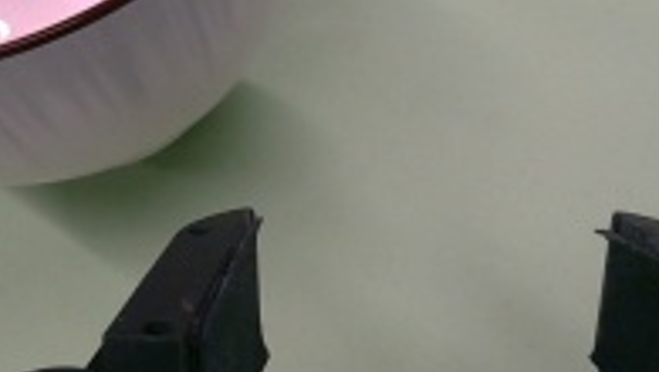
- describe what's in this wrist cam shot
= Two black gripper fingers are open over a plain pale green surface, with part of a rounded whitish bowl-like object with a dark red rim and pink inside at the upper left.
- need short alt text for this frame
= Open black gripper jaws near a pale, dark-rimmed bowl on a light green surface.
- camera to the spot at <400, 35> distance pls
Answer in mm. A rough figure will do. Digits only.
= 230
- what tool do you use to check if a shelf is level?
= A spirit level
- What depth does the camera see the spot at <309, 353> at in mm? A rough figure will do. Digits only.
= 174
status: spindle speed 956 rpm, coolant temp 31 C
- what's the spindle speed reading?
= 956 rpm
